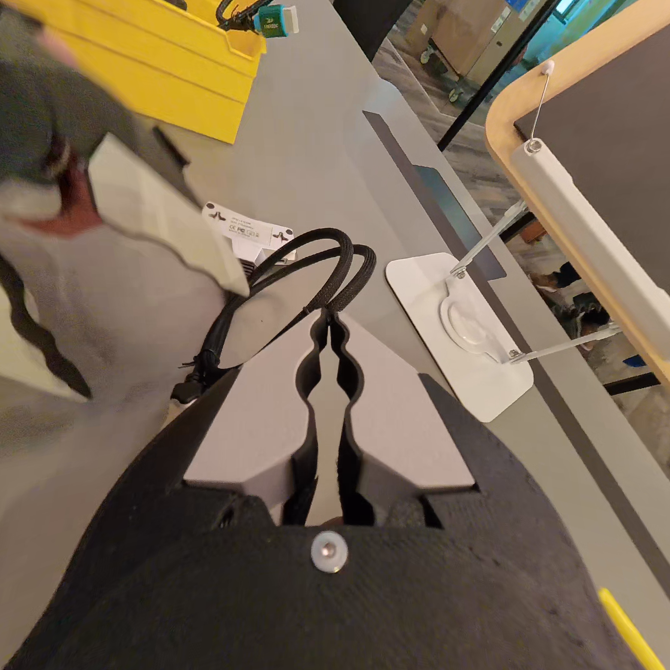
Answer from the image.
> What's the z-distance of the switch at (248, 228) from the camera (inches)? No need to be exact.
12
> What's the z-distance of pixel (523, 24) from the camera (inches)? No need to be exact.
112
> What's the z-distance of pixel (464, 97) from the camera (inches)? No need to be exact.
132
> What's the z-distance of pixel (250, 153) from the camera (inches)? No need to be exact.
15
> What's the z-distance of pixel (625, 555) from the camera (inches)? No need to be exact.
14
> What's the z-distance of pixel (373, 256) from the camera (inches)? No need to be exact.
7
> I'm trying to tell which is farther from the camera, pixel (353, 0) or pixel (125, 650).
pixel (353, 0)
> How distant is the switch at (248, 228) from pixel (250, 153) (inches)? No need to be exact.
6
